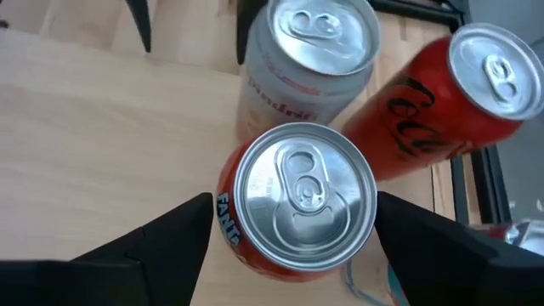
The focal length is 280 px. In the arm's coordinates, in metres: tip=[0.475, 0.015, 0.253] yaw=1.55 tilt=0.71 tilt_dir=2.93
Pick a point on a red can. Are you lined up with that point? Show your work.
Red can: at (454, 103)
Spot straight below the gripper: (297, 201)
Gap right in the image: about 0.079 m
Gap up in the image: about 0.049 m
Image right, in the arm's axes = (cos(yaw), sin(yaw)) = (cos(1.55), sin(1.55)) = (0.021, 1.000)
Image up, in the arm's axes = (-sin(yaw), cos(yaw)) = (-1.000, 0.021)
Move = gap right * image right + gap up * image up = 0.079 * (0.021, 1.000) + 0.049 * (-1.000, 0.021) = (-0.047, 0.080) m
Goal = tip + move = (0.475, 0.015) + (-0.047, 0.080) = (0.428, 0.095) m
Distance to move = sqrt((-0.047)^2 + 0.080^2) = 0.093 m
Lined up (within 0.02 m)? 0.093 >= 0.02, so no
